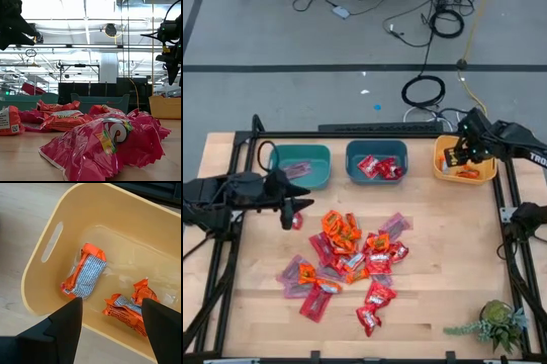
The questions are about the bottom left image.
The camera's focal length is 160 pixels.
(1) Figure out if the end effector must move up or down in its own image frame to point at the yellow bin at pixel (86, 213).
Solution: up
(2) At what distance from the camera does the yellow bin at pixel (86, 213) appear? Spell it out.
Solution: eight inches
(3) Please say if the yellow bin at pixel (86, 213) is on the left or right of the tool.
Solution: left
